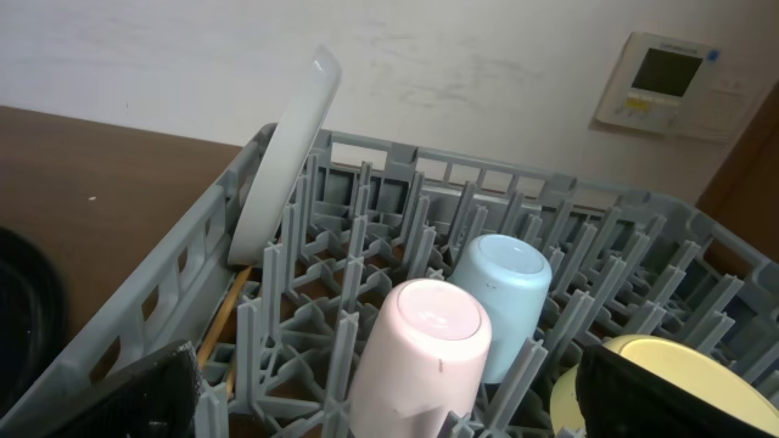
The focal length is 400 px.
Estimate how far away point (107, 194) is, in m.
0.430
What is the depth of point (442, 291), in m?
0.218
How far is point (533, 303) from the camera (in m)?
0.251
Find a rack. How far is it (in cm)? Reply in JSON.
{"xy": [158, 303], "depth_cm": 22.1}
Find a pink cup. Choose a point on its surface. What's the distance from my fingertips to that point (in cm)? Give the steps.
Where the fingertips would meet: at (385, 362), depth: about 9.5 cm
Pink cup: at (419, 353), depth: about 18.4 cm
Forward = object depth - fingertip depth = 18.4 - 9.5 = 8.9 cm
Right of the fingertips: about 1.6 cm
Down from the fingertips: about 2.9 cm
Distance = sqrt(forward^2 + right^2 + down^2) = sqrt(8.9^2 + 1.6^2 + 2.9^2) = 9.5 cm
